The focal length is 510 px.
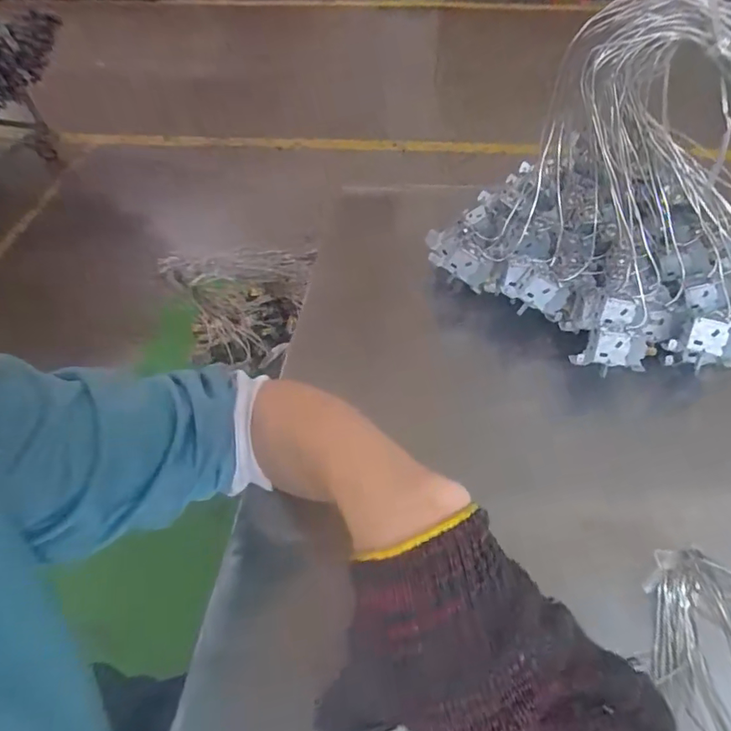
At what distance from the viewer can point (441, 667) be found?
0.224 metres

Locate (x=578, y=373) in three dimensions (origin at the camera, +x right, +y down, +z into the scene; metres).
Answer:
(0.233, 0.006, 0.525)

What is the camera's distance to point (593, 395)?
0.529 m

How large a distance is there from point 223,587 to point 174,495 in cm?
11.0

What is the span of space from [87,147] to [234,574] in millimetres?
2358

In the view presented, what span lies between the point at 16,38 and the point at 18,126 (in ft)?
1.662

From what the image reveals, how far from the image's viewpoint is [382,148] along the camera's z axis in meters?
2.085

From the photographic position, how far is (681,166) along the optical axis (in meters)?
0.423

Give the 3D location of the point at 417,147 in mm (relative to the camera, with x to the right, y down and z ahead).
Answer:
(233, -922, 2053)

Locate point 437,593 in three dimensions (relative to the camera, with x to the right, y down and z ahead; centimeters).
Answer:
(3.3, 9.5, 22.3)

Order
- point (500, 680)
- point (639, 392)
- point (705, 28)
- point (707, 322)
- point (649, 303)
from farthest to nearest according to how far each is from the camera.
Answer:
point (639, 392) → point (649, 303) → point (707, 322) → point (705, 28) → point (500, 680)

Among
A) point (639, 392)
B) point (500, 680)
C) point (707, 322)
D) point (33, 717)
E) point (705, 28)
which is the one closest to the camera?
point (500, 680)

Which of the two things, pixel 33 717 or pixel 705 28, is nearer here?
pixel 33 717

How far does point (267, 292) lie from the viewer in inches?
57.43

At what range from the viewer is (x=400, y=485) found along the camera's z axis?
0.262 metres

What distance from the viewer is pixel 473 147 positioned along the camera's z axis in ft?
6.858

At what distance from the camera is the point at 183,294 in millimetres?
1363

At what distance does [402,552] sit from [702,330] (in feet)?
1.131

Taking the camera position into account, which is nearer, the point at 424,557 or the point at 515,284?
the point at 424,557

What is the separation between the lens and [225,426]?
0.359 m

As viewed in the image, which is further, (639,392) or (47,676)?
(639,392)

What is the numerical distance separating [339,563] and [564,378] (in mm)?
293

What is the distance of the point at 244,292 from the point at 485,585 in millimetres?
1335
